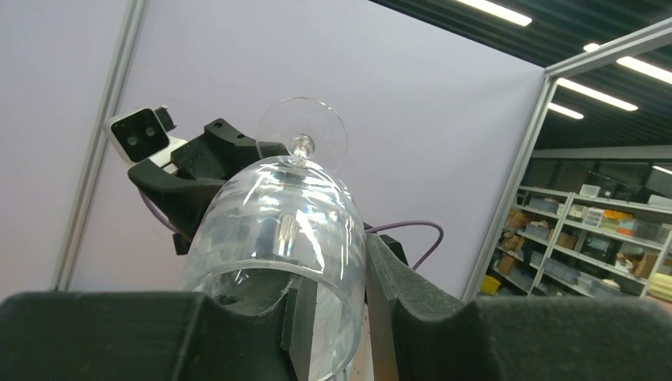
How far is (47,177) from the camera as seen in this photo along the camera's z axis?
777 millimetres

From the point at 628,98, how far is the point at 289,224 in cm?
461.6

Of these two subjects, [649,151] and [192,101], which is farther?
[649,151]

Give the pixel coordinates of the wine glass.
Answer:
[278,230]

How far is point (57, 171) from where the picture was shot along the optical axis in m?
0.79

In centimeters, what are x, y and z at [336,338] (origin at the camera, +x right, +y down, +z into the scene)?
(-0.2, 5.1, 12.0)

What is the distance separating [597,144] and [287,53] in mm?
5471

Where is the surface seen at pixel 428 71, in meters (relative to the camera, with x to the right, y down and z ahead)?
(0.218, -0.308, 0.861)

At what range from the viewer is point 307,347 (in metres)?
0.10

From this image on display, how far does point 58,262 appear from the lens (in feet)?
2.79

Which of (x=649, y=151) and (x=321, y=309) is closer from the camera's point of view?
(x=321, y=309)

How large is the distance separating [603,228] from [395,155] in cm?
459.9

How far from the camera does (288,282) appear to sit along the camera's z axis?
0.09 meters

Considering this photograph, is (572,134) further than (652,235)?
Yes

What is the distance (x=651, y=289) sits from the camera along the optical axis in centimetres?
337.3

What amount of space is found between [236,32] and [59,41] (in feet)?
1.27

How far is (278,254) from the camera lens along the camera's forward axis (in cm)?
10.0

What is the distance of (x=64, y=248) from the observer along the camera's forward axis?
849 mm
